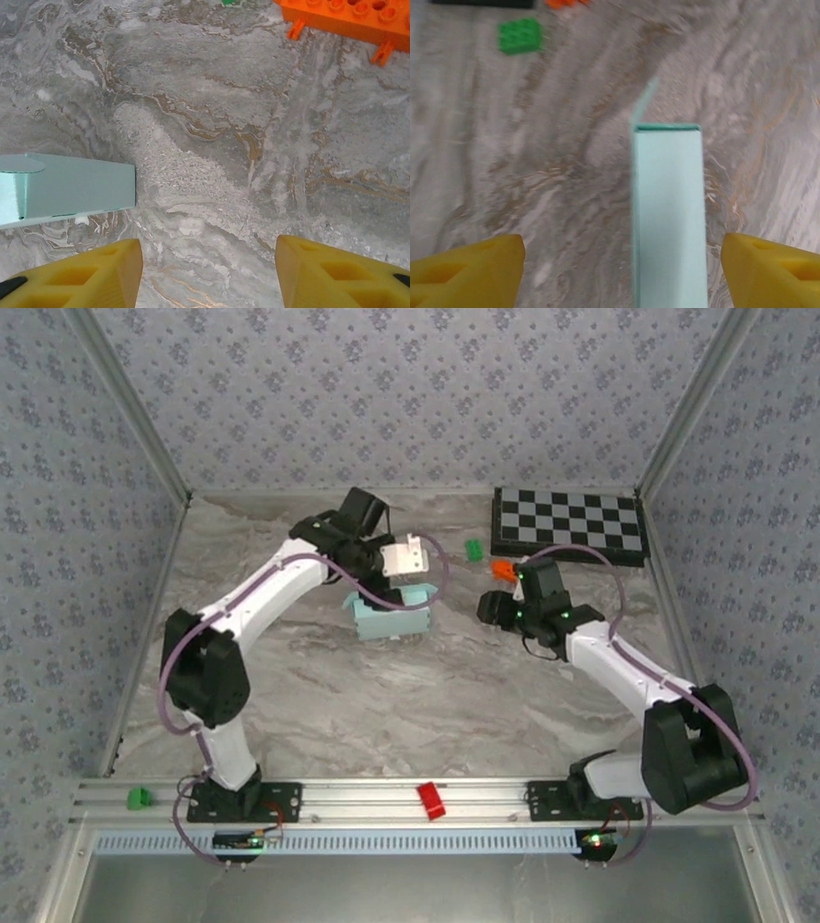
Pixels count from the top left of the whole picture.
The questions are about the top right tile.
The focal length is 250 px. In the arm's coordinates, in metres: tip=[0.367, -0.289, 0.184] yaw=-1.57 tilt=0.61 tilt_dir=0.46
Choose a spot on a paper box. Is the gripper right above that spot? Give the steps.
Paper box: pixel (668, 211)
Where the gripper would land: (652, 222)
Error right in the picture ≈ 0.010 m
Error up in the picture ≈ 0.006 m
Picture right, in the arm's axes = (cos(yaw), sin(yaw)) = (cos(-1.57), sin(-1.57)) = (0.001, -1.000)
Picture up, in the arm's axes = (-sin(yaw), cos(yaw)) = (1.000, 0.001)
Move = error right × picture right + error up × picture up = 0.010 × (0.001, -1.000) + 0.006 × (1.000, 0.001) = (0.006, -0.010) m
Target = tip + move = (0.367, -0.289) + (0.006, -0.010) = (0.373, -0.299) m
Length of the move = √(0.006² + (-0.010)²) = 0.012 m
Lined up (within 0.02 m)? 0.012 < 0.02, so yes
